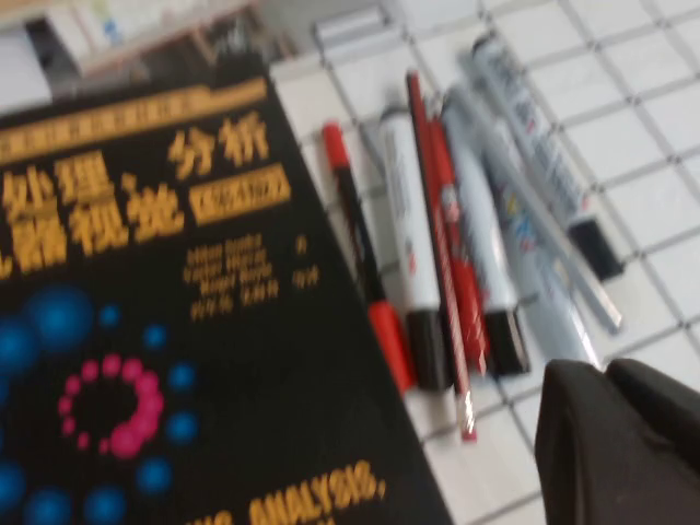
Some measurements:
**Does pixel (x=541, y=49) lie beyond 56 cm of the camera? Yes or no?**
No

